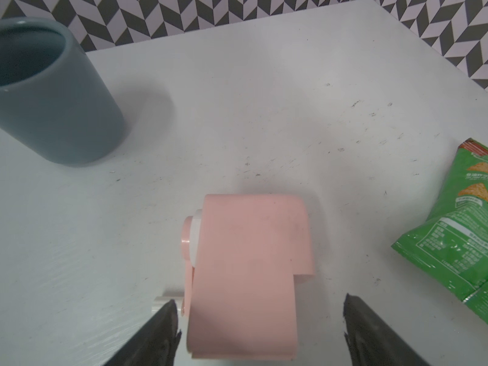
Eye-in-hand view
Input: Give the up/down error between the gripper's forward axis and the grey-blue cup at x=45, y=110, measured in the wrist camera view. Report lengths in cm. Round it.
Output: up: 7
Input: What's the approach-axis offset to the pink sharpener from the fingertips, in cm? Round it.
Output: 2
Input: For the grey-blue cup, what's the left/right correction for the gripper, in cm? Round it.
Output: left: 14
Input: Along the approach direction, how far must the gripper still advance to reach the grey-blue cup, in cm? Round it.
Output: 9
Input: Is the gripper pointing at the pink sharpener tightly enough, meaning within 3 cm? Write 1 for yes and 0 for no.
Output: 1
